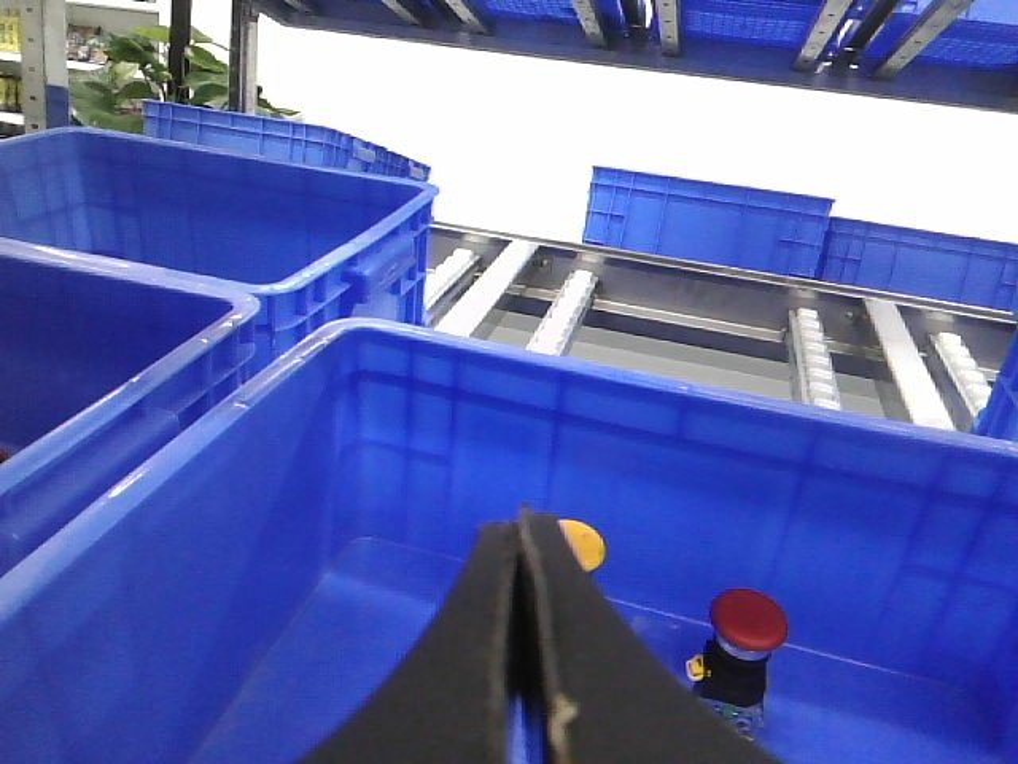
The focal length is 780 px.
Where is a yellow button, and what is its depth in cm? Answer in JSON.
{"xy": [595, 549], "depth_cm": 41.8}
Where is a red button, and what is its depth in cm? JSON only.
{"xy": [748, 616], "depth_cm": 38.5}
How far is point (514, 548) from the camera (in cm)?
10.2
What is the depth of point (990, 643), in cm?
42.4
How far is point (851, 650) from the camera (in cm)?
45.1
